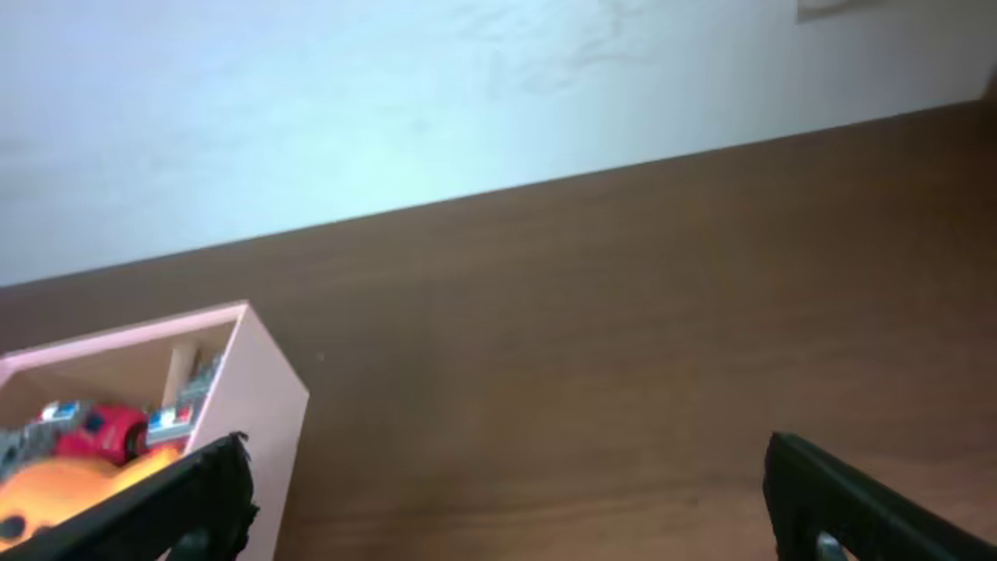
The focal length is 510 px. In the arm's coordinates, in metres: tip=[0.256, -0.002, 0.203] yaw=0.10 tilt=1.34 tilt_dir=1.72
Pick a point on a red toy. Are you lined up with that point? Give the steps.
Red toy: at (109, 435)
Going straight down, the gripper lands: below the picture
Error right in the picture: about -0.296 m
Error up in the picture: about 0.145 m
Picture right, in the arm's axes = (cos(yaw), sin(yaw)) = (cos(0.10), sin(0.10)) = (0.995, 0.100)
Picture up, in the arm's axes = (-sin(yaw), cos(yaw)) = (-0.100, 0.995)
Move = error right * picture right + error up * picture up = -0.296 * (0.995, 0.100) + 0.145 * (-0.100, 0.995) = (-0.309, 0.115) m
New position = tip + move = (0.256, -0.002) + (-0.309, 0.115) = (-0.053, 0.113) m
Distance to move = sqrt((-0.309)^2 + 0.115^2) = 0.330 m
Lined up (within 0.02 m)? 0.330 >= 0.02, so no
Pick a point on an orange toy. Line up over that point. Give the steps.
Orange toy: at (56, 485)
Going straight down, the gripper lands: below the picture
Error right in the picture: about -0.271 m
Error up in the picture: about 0.092 m
Picture right, in the arm's axes = (cos(yaw), sin(yaw)) = (cos(0.10), sin(0.10)) = (0.995, 0.100)
Picture up, in the arm's axes = (-sin(yaw), cos(yaw)) = (-0.100, 0.995)
Move = error right * picture right + error up * picture up = -0.271 * (0.995, 0.100) + 0.092 * (-0.100, 0.995) = (-0.279, 0.064) m
New position = tip + move = (0.256, -0.002) + (-0.279, 0.064) = (-0.023, 0.062) m
Distance to move = sqrt((-0.279)^2 + 0.064^2) = 0.286 m
Lined up before moving (within 0.02 m)? 0.286 >= 0.02, so no
